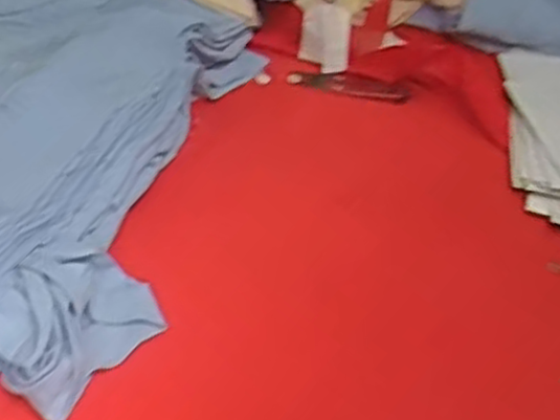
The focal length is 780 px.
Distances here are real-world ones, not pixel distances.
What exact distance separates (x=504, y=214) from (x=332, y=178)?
134 mm

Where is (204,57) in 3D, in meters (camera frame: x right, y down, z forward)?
(-0.061, -0.123, 0.633)

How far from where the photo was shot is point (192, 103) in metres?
0.640

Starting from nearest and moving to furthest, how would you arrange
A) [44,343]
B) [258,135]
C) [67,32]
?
[44,343], [67,32], [258,135]

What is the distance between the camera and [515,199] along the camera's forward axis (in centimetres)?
60.8

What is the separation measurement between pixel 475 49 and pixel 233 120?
0.247 meters

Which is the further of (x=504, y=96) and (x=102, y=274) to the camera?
(x=504, y=96)

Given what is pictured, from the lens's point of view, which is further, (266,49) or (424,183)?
(266,49)

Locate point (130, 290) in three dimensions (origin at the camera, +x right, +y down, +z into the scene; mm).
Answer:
(-94, 51, 482)

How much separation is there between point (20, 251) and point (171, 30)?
230mm

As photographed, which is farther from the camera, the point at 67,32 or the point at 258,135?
the point at 258,135

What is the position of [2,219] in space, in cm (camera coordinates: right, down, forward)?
(-17.3, 0.6, 47.3)

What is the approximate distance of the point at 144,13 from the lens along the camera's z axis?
619 mm

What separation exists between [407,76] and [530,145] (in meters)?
0.117

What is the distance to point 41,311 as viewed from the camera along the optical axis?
1.408 ft

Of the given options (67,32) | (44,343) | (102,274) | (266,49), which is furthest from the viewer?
(266,49)

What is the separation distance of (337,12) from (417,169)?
16.3cm

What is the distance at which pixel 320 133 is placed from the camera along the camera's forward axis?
0.663 metres

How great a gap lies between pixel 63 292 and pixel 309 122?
0.301 m

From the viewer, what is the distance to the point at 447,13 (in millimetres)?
737

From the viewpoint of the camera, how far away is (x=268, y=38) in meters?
0.721

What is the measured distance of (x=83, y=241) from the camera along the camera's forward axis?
19.32 inches

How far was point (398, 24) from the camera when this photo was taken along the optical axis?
0.775 m
